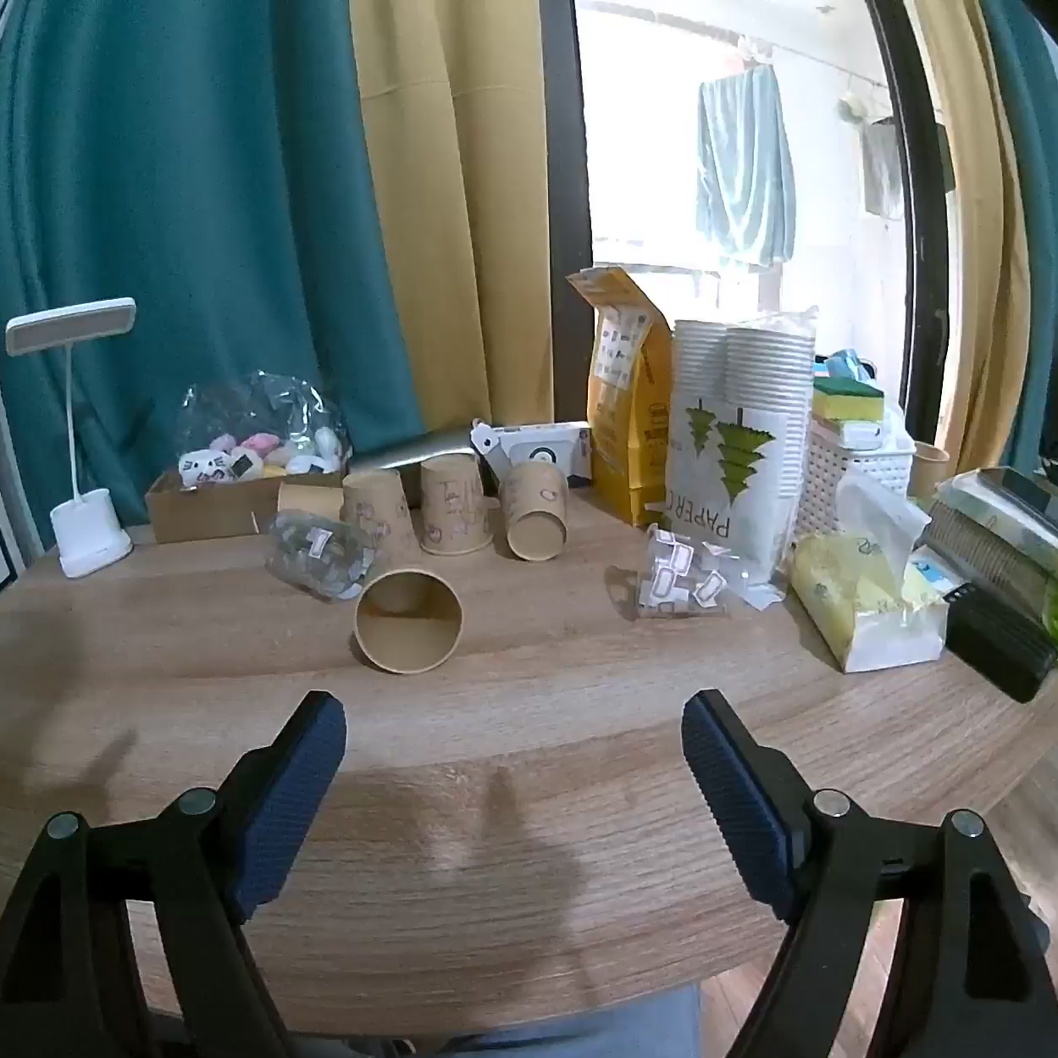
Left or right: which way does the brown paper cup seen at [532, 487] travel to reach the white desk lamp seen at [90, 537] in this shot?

Left.

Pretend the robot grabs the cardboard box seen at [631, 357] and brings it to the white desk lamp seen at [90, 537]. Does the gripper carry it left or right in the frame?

Left.

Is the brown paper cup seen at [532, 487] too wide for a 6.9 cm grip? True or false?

False.

